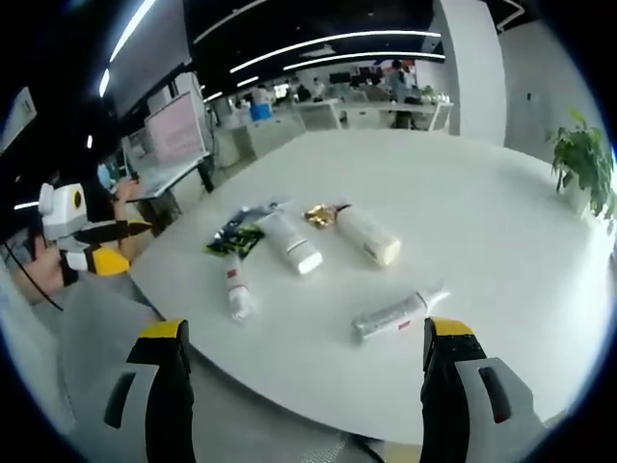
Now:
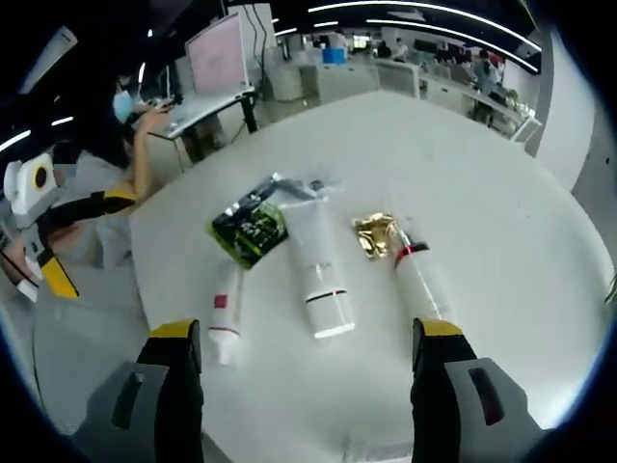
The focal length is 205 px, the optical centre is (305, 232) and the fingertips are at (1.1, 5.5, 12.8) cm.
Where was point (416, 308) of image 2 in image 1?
[361, 241]
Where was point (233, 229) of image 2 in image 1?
[224, 243]
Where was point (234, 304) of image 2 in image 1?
[241, 273]
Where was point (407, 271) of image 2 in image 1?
[345, 225]
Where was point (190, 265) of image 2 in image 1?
[197, 274]
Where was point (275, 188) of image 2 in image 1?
[245, 215]
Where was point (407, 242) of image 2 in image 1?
[336, 208]
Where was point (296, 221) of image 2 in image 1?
[266, 225]
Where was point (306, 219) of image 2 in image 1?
[271, 222]
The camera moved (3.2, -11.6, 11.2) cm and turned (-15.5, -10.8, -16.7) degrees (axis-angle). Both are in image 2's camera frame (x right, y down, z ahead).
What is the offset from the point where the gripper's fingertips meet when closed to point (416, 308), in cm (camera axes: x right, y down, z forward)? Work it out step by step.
Same point in image 1: (361, 241)
Lens distortion: too large to triangulate
Estimated depth ≈ 16.7 cm
Right of the camera ≈ 10.8 cm
Down from the camera ≈ 7.3 cm
Offset = (right, down, depth) - fingertips = (10.8, 7.3, 16.7) - (1.1, 5.5, 12.8) = (9.7, 1.8, 3.9) cm
Between the fingers? no
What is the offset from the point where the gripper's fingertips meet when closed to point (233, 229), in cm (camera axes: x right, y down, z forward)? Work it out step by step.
Same point in image 1: (224, 243)
Lens distortion: small
Without the rotation = (224, 243) rotated by (15.5, 10.8, 16.7) degrees = (272, 170)
Parallax in y = 170 - 229 = -59 px
Pixels from centre = 170 - 232 = -62 px
Depth = (focal length × move down - pixels from centre × move ahead) / parallax = (205 × (-11.6) - (-62) × 11.2) / (-59) = (-2378 - (-694.4)) / (-59) = -1683.6 / (-59) = 28.5 cm
Right of the camera ≈ -10.4 cm
Down from the camera ≈ -0.5 cm
Offset = (right, down, depth) - fingertips = (-10.4, -0.5, 28.5) - (1.1, 5.5, 12.8) = (-11.5, -6.0, 15.7) cm
Between the fingers? no
